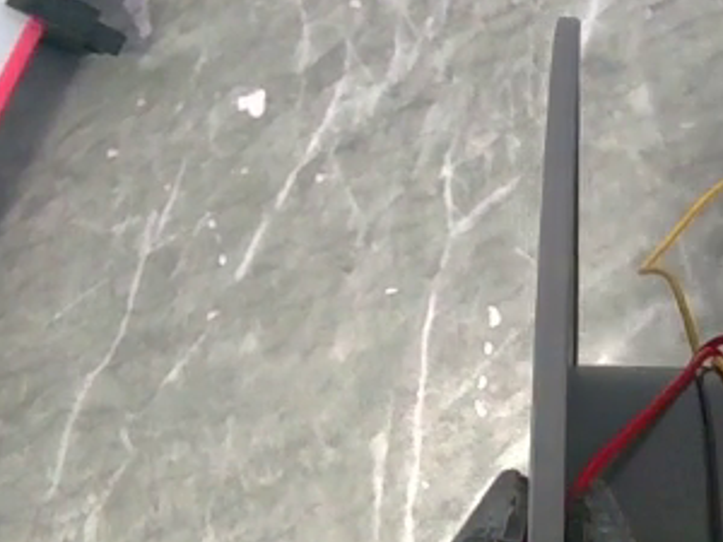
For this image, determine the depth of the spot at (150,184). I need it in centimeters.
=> The spot at (150,184) sits about 42.9 centimeters away.
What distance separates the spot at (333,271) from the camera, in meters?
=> 0.376 meters, roughly.
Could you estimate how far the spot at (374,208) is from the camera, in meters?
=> Maybe 0.376 meters.
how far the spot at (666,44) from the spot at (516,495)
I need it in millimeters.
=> 248 millimeters or so.
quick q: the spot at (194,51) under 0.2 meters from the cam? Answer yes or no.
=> No.
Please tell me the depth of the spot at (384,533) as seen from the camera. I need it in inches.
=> 13.1 inches, roughly.
